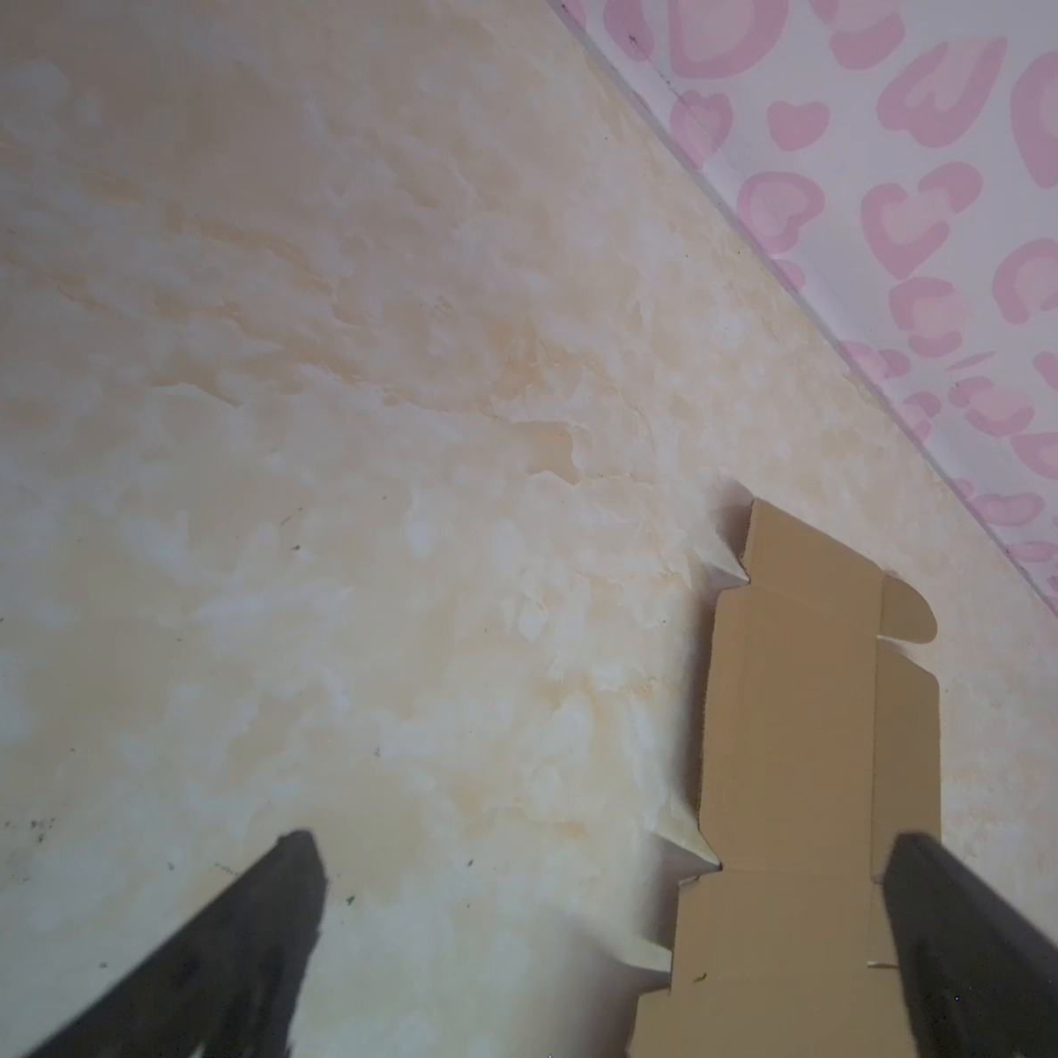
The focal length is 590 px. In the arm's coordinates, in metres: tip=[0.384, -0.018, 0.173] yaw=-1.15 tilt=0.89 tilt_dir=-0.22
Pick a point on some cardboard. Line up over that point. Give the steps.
Cardboard: at (821, 740)
Going straight down, the gripper lands at: (338, 752)
Offset right in the picture ≈ 0.284 m
Offset up in the picture ≈ -0.016 m, ignoring height (the point only appears above the landing spot because of the viewpoint)
Picture right, in the arm's axes = (cos(yaw), sin(yaw)) = (cos(-1.15), sin(-1.15)) = (0.408, -0.913)
Picture up, in the arm's axes = (-sin(yaw), cos(yaw)) = (0.913, 0.408)
Move = offset right × picture right + offset up × picture up = 0.284 × (0.408, -0.913) + (-0.016) × (0.913, 0.408) = (0.101, -0.266) m
Target = tip + move = (0.384, -0.018) + (0.101, -0.266) = (0.485, -0.284) m
Distance to move = √(0.101² + (-0.266)²) = 0.285 m
Already lined up (within 0.02 m)? 0.285 ≥ 0.02, so no
